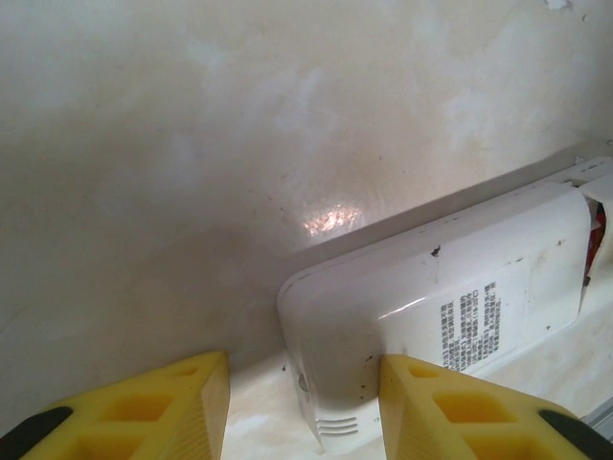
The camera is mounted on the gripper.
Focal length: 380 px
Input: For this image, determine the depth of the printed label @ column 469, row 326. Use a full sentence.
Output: From the lens, the printed label @ column 469, row 326 is about 0.100 m away.
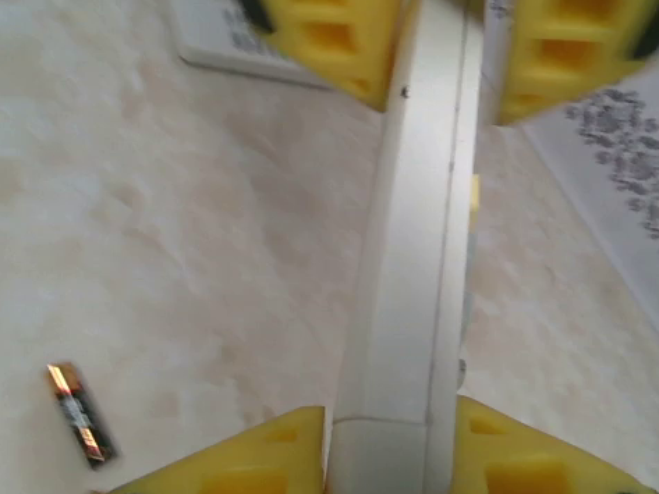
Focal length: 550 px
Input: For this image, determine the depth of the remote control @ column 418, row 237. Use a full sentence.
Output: From the lens, the remote control @ column 418, row 237 is about 0.071 m away.
